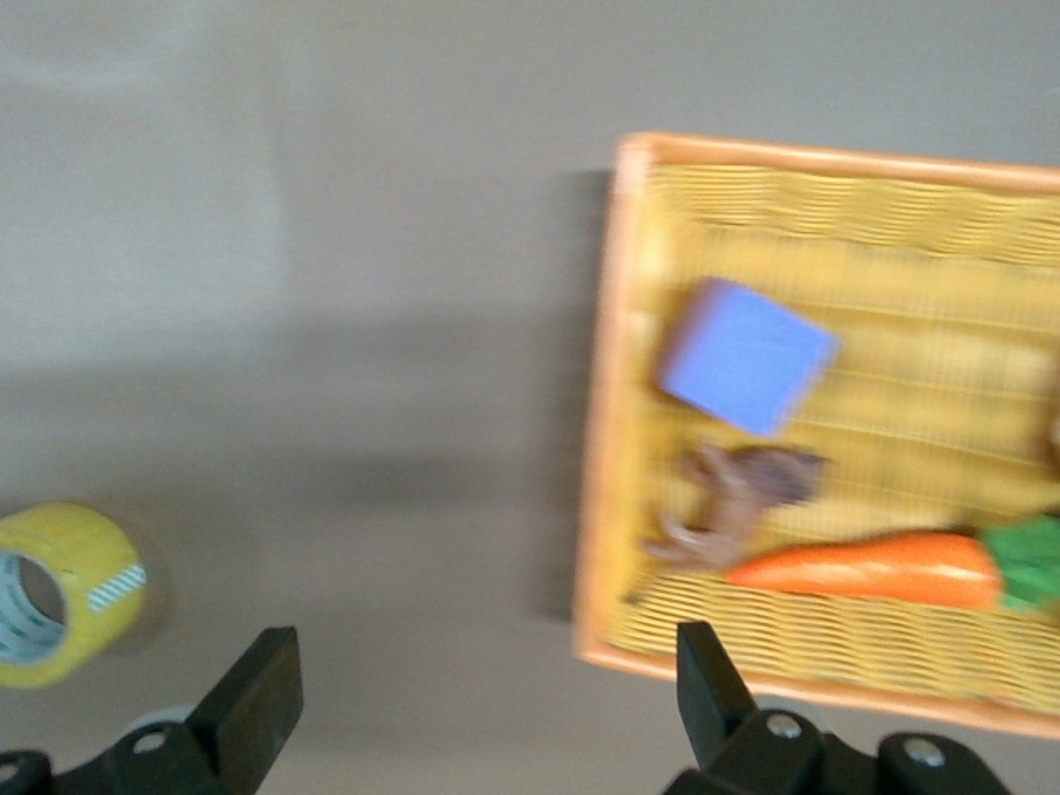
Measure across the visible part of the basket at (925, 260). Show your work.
Physical size ≈ 28.2 cm
Edge pixels: (813, 699), (860, 154)
Apparent size = √((860 − 813)² + (699 − 154)²) = 547 px
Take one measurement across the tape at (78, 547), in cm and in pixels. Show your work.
Physical size ≈ 10.6 cm
Edge pixels: (72, 504), (72, 669)
Apparent size = 669 − 504 = 165 px
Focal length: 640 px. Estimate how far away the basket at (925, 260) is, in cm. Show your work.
Distance = focal length × physical size ÷ apparent size = 640 × 28.2 ÷ 547 = 33.0 cm
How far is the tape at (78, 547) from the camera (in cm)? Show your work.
Distance = focal length × physical size ÷ apparent size = 640 × 10.6 ÷ 165 = 41.1 cm
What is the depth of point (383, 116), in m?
0.38
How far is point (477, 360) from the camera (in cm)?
40.1
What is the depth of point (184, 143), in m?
0.40
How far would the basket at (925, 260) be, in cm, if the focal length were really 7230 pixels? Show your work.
Distance = focal length × physical size ÷ apparent size = 7230 × 28.2 ÷ 547 = 372.7 cm
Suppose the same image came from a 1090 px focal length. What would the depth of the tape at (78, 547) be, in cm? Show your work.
Distance = focal length × physical size ÷ apparent size = 1090 × 10.6 ÷ 165 = 70.0 cm
